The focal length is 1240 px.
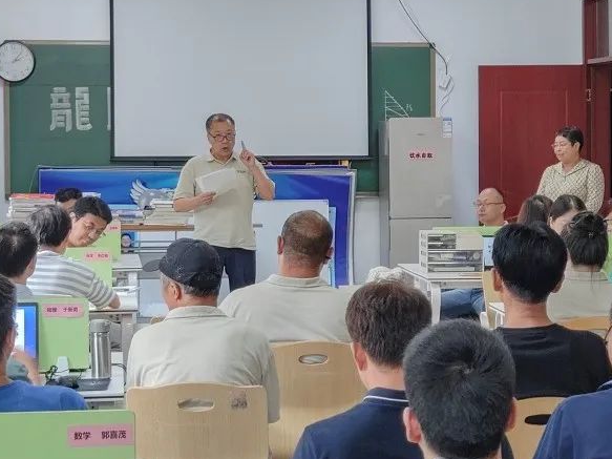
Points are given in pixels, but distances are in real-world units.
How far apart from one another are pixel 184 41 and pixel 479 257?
4637 mm

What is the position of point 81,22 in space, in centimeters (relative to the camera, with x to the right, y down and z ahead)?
(-196, -181, 1085)

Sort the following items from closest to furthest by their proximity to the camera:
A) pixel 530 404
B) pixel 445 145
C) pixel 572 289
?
pixel 530 404, pixel 572 289, pixel 445 145

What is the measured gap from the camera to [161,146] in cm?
1094

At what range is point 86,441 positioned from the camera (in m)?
2.46

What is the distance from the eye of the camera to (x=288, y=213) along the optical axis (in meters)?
10.6

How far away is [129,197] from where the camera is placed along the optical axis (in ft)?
34.9

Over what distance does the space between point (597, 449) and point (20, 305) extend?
7.90ft

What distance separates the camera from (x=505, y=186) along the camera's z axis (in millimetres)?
11177

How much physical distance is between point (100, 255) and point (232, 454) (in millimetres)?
2706

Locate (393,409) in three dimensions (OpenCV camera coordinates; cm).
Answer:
(18, 36, 249)

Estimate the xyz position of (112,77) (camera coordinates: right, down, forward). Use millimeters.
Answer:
(-1682, -1329, 10850)

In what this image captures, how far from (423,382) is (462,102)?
9683mm

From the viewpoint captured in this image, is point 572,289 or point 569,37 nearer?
point 572,289

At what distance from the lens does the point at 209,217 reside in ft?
25.4

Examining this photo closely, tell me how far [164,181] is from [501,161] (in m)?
3.01

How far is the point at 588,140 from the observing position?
1092 cm

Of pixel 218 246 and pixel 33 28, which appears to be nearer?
pixel 218 246

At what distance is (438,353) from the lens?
1.78 meters

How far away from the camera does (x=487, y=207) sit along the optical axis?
811 centimetres

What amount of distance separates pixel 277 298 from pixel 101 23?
6.93 m

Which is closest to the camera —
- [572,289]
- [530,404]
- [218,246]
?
[530,404]

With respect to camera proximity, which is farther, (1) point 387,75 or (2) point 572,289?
(1) point 387,75
